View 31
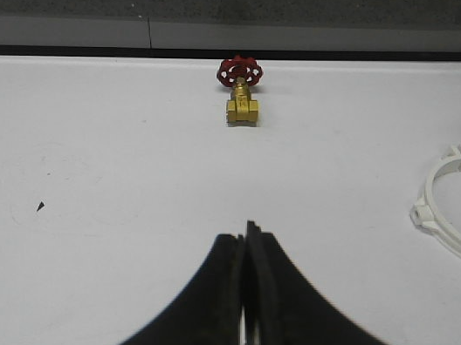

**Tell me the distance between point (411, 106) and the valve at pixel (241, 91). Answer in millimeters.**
206 mm.

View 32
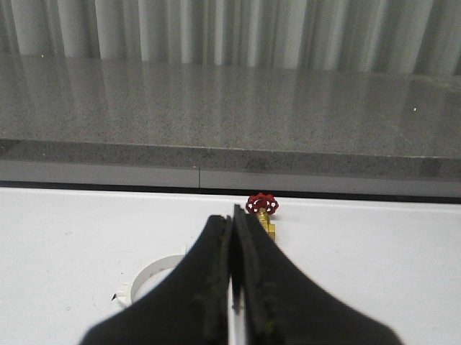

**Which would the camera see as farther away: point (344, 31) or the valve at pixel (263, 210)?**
Point (344, 31).

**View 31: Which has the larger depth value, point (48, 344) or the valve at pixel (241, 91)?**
The valve at pixel (241, 91).

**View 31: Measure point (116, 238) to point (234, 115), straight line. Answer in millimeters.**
180 mm.

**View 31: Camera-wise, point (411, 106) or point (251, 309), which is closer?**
Point (251, 309).

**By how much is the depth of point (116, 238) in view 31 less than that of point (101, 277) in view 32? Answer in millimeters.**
84 mm.

